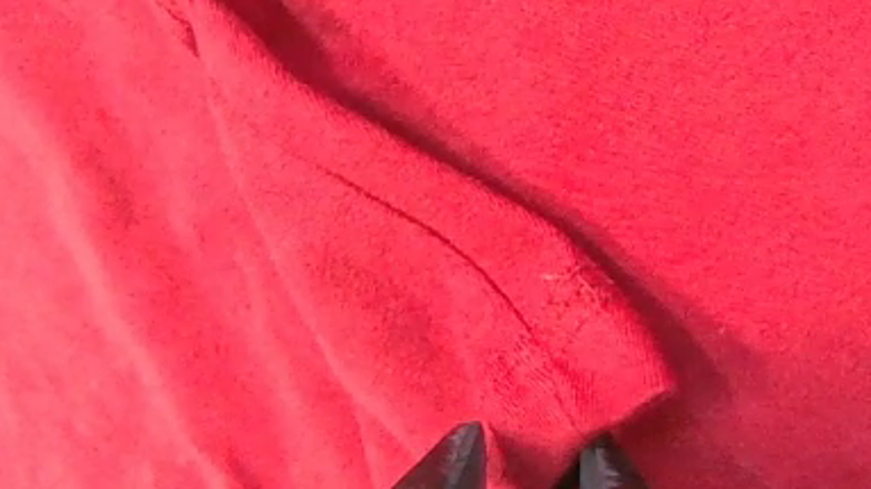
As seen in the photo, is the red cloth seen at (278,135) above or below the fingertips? above
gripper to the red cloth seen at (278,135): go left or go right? left
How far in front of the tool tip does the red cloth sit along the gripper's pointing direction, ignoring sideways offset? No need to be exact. 0.04 m
